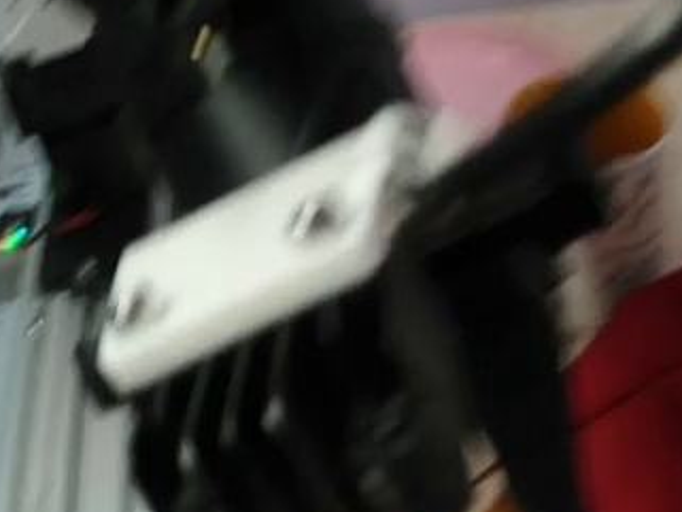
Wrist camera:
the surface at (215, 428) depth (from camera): 4.3 inches
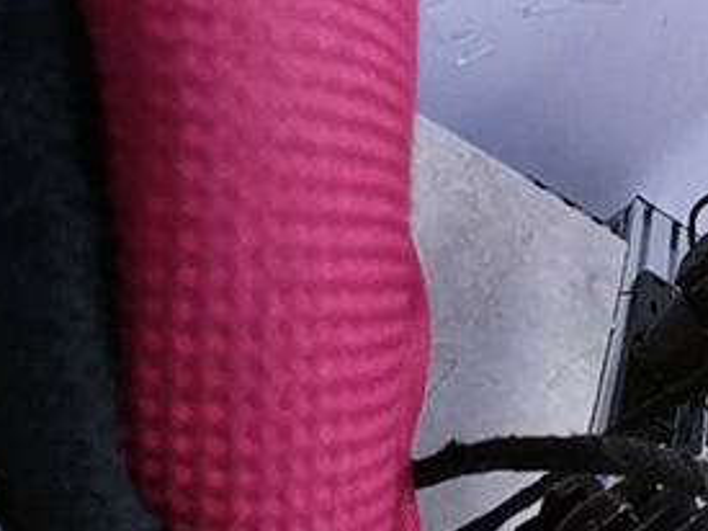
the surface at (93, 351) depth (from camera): 1.9 inches
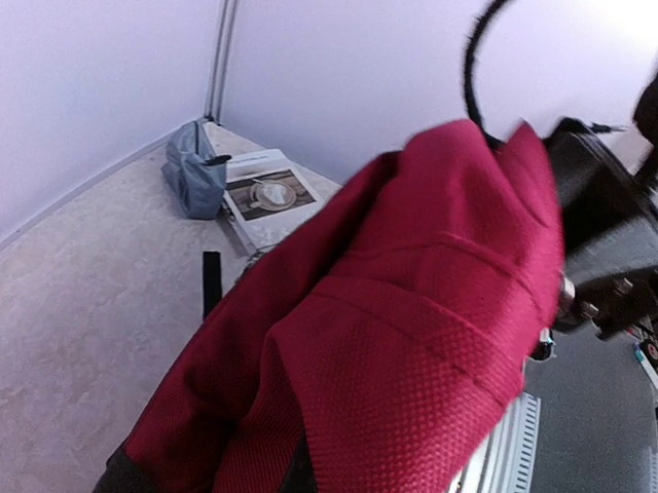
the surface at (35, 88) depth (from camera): 14.5 inches
